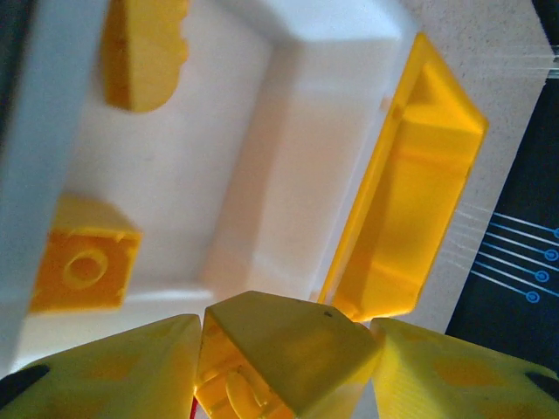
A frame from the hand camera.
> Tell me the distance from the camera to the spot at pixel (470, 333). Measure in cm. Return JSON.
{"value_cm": 60.7}
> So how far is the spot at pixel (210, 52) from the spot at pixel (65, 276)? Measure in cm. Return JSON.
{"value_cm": 12.0}
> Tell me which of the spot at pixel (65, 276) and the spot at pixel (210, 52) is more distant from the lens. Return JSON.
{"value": "spot at pixel (210, 52)"}
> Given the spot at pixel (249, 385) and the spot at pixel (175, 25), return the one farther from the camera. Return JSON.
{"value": "spot at pixel (175, 25)"}
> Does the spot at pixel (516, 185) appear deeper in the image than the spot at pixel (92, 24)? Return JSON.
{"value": true}
